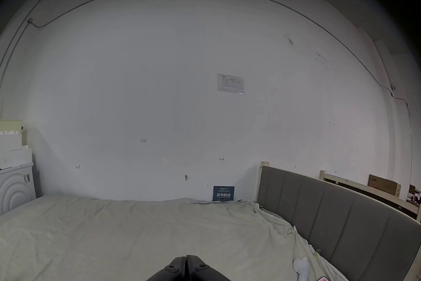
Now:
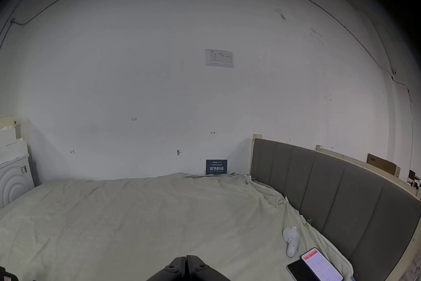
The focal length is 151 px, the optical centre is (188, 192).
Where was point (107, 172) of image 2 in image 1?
[112, 192]
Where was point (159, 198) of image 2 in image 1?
[168, 225]
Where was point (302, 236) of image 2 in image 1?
[311, 266]
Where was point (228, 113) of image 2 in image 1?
[237, 140]
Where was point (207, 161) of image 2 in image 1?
[215, 188]
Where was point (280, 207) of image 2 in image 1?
[289, 237]
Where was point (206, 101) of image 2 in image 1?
[216, 127]
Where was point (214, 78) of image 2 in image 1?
[225, 104]
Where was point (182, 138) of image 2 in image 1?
[191, 163]
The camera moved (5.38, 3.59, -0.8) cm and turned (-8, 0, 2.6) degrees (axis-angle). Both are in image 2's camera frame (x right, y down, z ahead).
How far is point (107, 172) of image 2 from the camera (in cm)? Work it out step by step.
In image 1: (112, 192)
Lens distortion: too large to triangulate
Depth by eye ~ 118.2 cm
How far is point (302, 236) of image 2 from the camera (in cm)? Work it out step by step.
In image 1: (311, 266)
Lens distortion: too large to triangulate
Depth by eye ~ 43.7 cm
